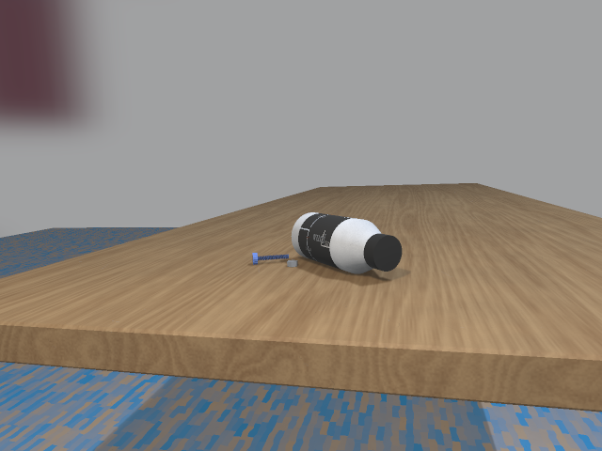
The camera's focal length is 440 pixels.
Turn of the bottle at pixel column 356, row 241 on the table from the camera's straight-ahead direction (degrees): 29 deg
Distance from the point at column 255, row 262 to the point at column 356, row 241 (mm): 121 mm
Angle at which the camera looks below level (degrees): 8 deg
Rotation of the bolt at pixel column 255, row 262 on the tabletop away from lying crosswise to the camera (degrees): 10 deg
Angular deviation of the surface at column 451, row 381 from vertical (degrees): 0 deg
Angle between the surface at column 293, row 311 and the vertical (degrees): 90 deg
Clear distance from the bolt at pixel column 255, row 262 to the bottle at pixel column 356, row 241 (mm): 9 mm
